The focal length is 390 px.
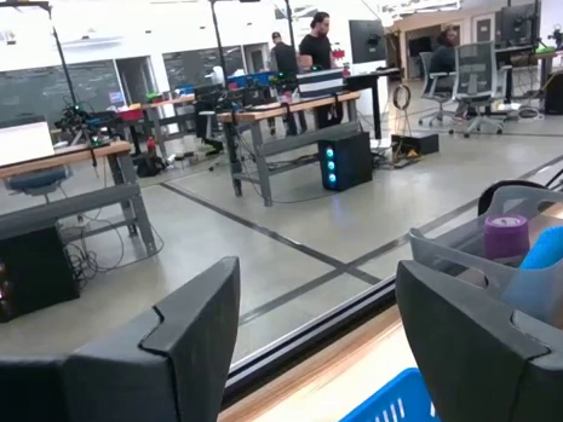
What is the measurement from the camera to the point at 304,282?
216.0cm

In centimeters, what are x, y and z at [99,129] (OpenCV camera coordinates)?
(-122.4, -54.6, 264.3)

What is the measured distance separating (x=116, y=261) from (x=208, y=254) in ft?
2.307

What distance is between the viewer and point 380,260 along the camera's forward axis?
2240 mm

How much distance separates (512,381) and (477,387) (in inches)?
0.40

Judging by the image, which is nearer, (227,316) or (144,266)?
(227,316)

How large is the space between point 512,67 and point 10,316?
197.95 inches

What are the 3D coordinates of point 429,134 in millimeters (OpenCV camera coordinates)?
(1499, -774, 3975)

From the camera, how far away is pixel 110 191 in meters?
2.521

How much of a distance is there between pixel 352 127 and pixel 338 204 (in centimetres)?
74.7

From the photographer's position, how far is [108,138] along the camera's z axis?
2.600 meters

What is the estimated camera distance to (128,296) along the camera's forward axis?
2.311 metres

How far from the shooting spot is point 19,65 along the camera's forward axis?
3.764 meters

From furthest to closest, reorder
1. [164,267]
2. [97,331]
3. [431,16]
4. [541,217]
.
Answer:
[431,16] → [164,267] → [97,331] → [541,217]

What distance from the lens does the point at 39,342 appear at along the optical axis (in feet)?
6.596

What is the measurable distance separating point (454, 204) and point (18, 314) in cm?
292.6

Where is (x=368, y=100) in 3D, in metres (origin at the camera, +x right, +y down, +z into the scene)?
(0.917, -1.161, 4.137)

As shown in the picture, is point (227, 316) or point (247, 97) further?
point (247, 97)

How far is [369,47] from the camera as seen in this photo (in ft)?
12.295

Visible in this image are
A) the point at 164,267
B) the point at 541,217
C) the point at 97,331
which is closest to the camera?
the point at 541,217

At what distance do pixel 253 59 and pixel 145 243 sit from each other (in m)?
2.834

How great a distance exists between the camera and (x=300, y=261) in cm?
237.8

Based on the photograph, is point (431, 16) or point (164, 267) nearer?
point (164, 267)
